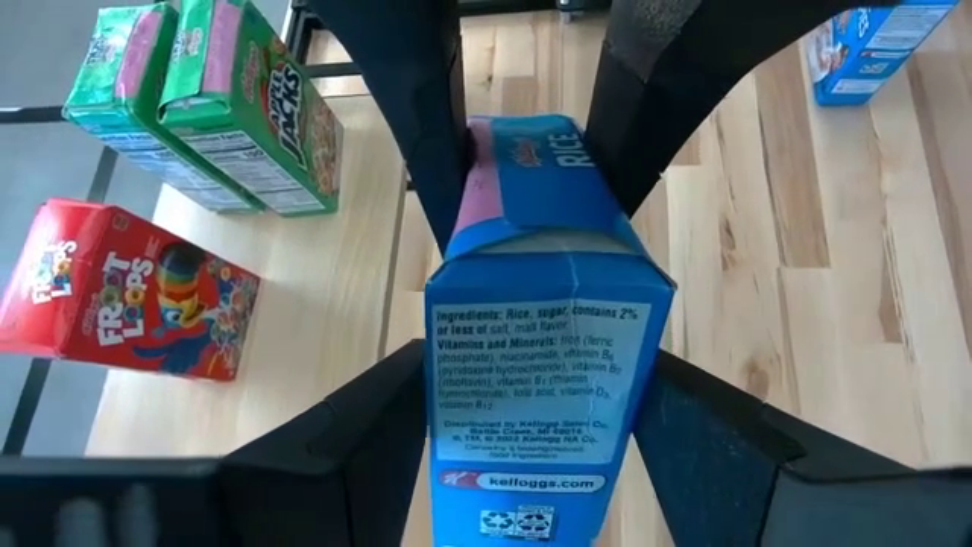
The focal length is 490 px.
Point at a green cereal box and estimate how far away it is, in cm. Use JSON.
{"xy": [248, 113], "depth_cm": 25.1}
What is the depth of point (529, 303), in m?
0.08
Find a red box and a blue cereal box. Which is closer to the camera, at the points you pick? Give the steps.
Red box: pixel (123, 298), depth ≈ 23.9 cm
Blue cereal box: pixel (549, 290), depth ≈ 8.0 cm
Compare the depths: 8.0 < 23.9
Closer: blue cereal box
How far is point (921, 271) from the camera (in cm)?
40.6
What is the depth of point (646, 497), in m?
0.39
